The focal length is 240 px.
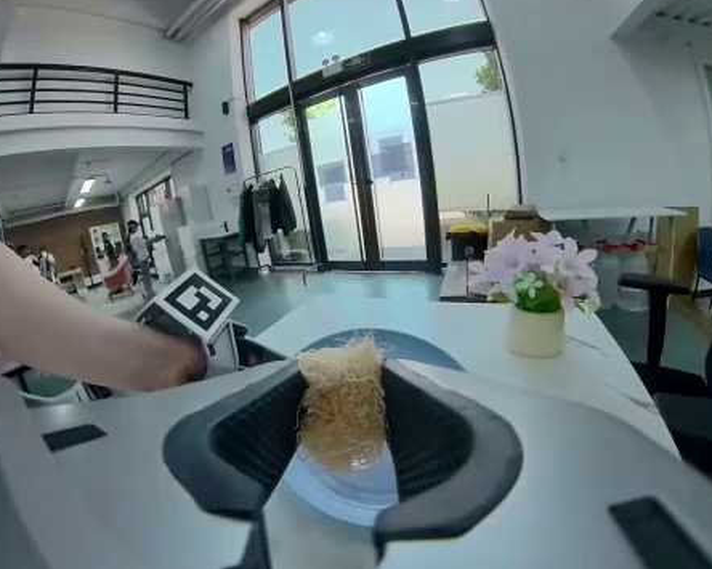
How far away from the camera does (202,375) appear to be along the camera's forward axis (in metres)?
0.19

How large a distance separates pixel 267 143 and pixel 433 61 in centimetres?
253.0

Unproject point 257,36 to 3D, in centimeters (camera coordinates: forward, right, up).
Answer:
(238.8, -154.5, 384.4)

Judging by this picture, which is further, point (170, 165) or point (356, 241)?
point (170, 165)

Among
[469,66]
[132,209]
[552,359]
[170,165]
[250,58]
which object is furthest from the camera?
[132,209]

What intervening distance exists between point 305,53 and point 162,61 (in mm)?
2726

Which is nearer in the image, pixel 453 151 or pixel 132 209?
pixel 453 151

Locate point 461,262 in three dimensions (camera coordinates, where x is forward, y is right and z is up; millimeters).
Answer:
(2256, 1022, 197)

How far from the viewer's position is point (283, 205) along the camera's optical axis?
2890 mm

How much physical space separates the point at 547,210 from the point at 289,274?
125.48 inches

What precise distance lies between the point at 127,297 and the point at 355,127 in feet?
16.23

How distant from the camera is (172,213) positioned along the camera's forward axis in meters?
3.57

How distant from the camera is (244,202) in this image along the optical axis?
9.642 ft

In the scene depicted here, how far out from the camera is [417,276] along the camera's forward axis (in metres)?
2.76

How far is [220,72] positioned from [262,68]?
0.73m

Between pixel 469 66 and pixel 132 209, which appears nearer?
pixel 469 66

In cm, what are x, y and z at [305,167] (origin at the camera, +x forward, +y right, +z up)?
(290.1, -67.0, 154.1)

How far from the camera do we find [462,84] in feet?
6.19

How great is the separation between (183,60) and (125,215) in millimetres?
4599

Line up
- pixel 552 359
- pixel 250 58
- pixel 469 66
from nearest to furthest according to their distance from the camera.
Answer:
pixel 552 359 → pixel 469 66 → pixel 250 58

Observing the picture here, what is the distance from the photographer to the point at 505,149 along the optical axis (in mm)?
1992

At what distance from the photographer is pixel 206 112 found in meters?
2.94

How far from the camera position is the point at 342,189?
9.441 feet
